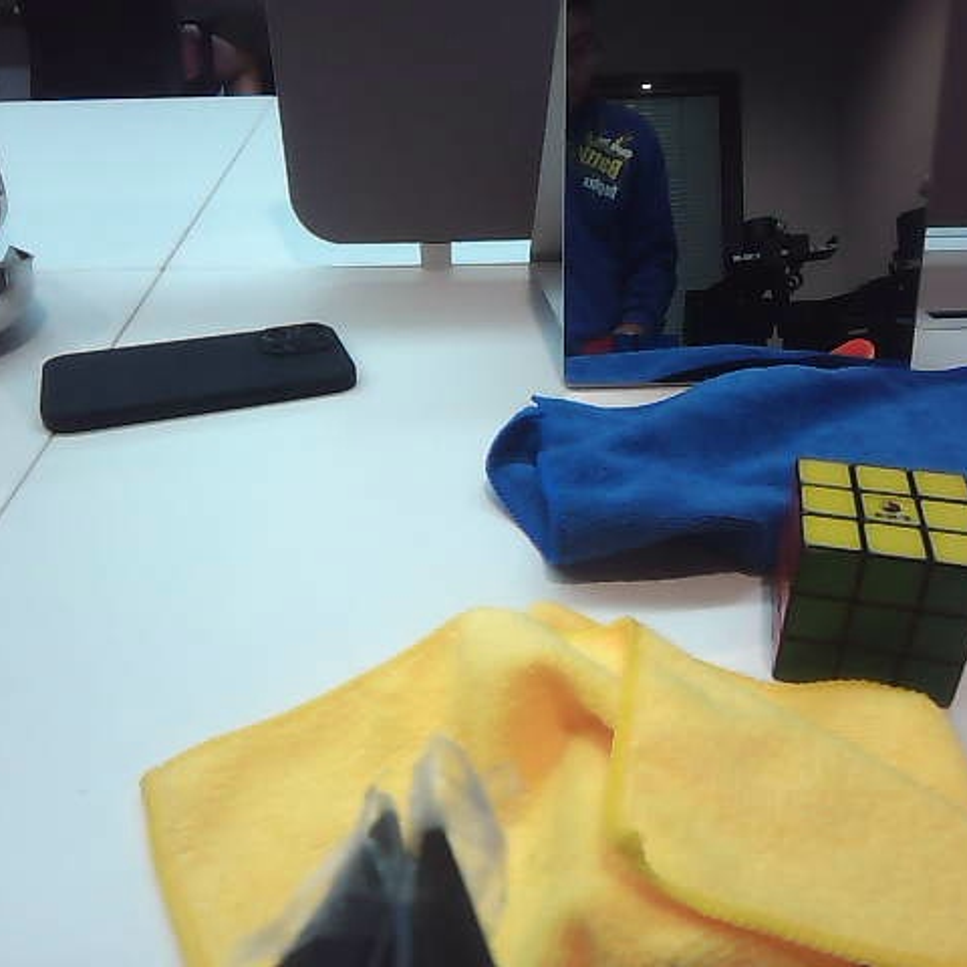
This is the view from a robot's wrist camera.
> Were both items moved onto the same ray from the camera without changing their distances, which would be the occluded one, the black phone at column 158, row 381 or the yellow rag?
The black phone
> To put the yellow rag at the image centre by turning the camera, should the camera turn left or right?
Right
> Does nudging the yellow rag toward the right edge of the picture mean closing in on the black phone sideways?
No
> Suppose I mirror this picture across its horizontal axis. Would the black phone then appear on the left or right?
Left
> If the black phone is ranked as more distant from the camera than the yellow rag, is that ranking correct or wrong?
Correct
